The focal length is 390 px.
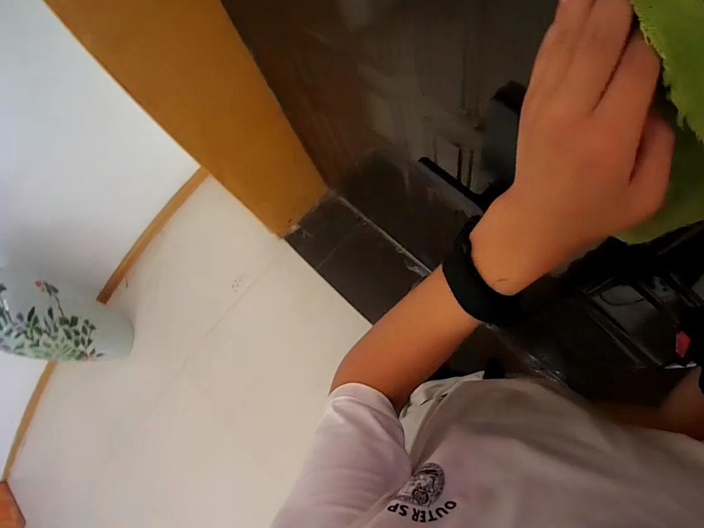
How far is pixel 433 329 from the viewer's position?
27.7 cm

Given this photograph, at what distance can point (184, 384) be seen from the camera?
193.0 centimetres

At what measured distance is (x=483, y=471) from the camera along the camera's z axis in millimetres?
240

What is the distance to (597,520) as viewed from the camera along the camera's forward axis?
0.154m

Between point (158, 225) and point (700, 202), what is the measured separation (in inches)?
97.15

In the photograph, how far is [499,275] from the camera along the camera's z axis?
8.91 inches

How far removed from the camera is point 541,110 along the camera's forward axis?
0.541ft

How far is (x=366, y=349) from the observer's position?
0.331 metres

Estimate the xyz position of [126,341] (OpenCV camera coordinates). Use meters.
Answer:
(-1.290, 0.434, 1.897)

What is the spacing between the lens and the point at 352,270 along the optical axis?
173.5 cm

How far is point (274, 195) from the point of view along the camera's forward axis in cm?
156.7

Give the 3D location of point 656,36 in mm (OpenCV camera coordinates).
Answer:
(119, -94, 100)

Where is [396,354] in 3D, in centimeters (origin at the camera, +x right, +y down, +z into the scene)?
(3.4, 7.1, 29.8)
